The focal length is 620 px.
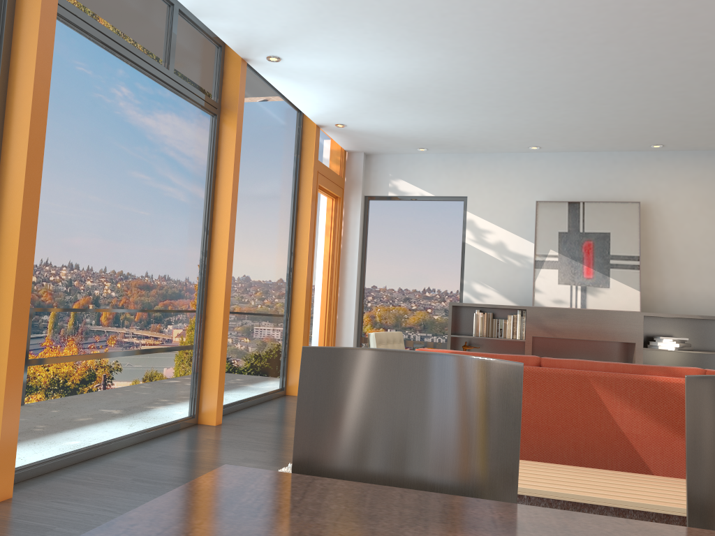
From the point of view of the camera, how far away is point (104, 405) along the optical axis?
13.4 ft

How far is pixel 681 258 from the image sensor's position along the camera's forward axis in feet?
24.3

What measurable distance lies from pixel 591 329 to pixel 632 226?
1.43 m

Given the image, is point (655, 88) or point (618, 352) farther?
point (618, 352)

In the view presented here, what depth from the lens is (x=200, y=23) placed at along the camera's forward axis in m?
5.01

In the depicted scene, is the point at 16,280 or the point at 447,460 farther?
the point at 16,280

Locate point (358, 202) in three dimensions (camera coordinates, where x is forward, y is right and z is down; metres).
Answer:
(8.40, 0.01, -0.81)

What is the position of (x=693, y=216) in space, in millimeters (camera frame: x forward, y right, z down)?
(7403, 4011, -549)

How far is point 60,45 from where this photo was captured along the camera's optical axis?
11.8 ft

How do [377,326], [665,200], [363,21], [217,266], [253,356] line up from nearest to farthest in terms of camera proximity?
1. [363,21]
2. [217,266]
3. [253,356]
4. [665,200]
5. [377,326]

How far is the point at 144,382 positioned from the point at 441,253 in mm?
4700

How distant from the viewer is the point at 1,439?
3.05m

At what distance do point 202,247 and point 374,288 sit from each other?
11.9ft

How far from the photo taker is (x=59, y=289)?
3655mm

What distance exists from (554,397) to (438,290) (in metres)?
5.13

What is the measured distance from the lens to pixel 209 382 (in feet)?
17.0

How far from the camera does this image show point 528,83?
5.59m

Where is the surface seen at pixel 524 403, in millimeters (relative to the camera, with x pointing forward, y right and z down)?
(3143, 849, 717)

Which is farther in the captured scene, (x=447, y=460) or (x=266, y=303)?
(x=266, y=303)

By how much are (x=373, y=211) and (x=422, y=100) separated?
2.54 meters

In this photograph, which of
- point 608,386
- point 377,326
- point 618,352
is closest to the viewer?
point 608,386

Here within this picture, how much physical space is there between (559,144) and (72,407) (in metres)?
6.08

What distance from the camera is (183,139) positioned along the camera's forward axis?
16.0 feet
